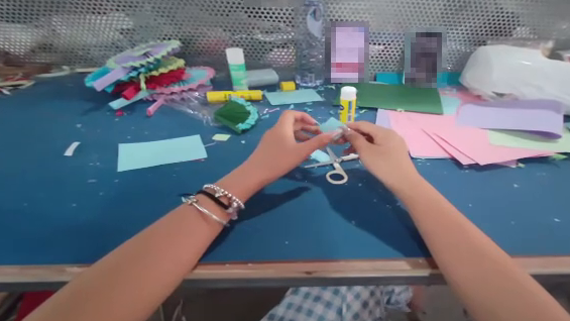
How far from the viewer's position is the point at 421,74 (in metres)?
0.671

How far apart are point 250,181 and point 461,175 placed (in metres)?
0.285

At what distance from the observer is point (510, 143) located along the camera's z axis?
0.450 meters

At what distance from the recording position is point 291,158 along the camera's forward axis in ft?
1.137

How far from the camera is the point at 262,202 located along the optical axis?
373 mm

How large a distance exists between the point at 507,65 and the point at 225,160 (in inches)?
21.50

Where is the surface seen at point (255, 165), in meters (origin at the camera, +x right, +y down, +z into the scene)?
(-0.029, 0.006, 0.342)

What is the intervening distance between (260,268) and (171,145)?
281 millimetres

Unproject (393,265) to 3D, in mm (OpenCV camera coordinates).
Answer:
(105, 134, 298)

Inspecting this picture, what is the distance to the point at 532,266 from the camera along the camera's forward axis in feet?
0.950

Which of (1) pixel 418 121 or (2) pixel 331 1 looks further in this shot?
(2) pixel 331 1

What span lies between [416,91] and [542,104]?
0.239 metres

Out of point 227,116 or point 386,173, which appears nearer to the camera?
point 386,173

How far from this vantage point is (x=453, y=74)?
0.690 metres

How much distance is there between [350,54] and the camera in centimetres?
67.6

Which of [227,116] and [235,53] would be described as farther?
[235,53]

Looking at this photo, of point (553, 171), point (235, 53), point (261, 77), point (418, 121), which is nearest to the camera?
point (553, 171)

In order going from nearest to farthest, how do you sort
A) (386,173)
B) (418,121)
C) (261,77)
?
(386,173) < (418,121) < (261,77)

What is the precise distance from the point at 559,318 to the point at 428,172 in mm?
246

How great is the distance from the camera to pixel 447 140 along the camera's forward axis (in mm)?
473

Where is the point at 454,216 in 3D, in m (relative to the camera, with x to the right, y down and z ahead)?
(0.160, 0.071, 0.282)

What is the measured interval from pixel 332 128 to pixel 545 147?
0.351m

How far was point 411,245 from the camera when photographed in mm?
311
